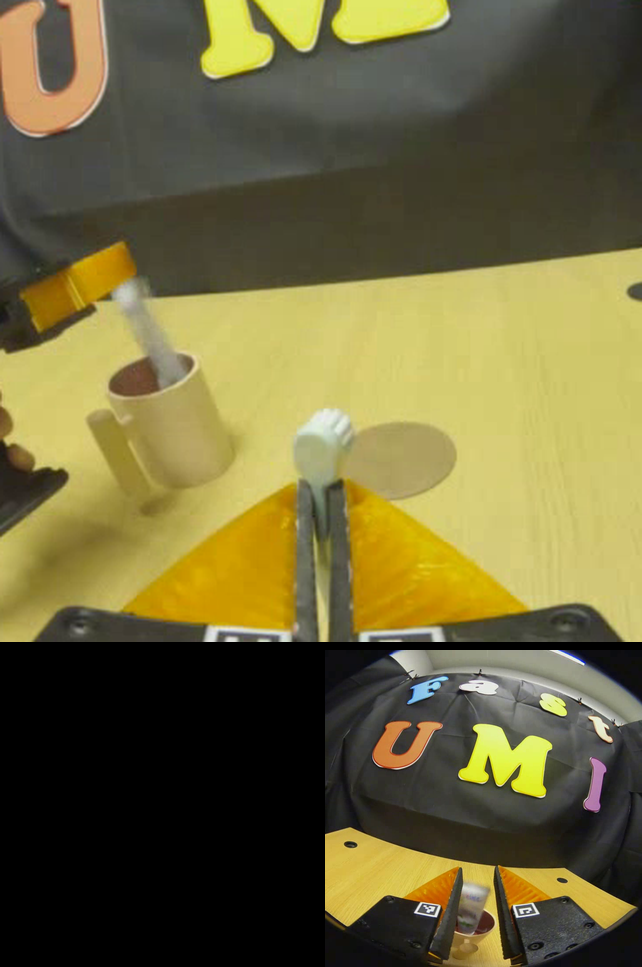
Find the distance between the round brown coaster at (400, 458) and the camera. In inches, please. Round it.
16 inches.

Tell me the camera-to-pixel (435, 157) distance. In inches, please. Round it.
24 inches.

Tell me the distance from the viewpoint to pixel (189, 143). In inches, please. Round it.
28 inches.

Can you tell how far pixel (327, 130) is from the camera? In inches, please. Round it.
25 inches.

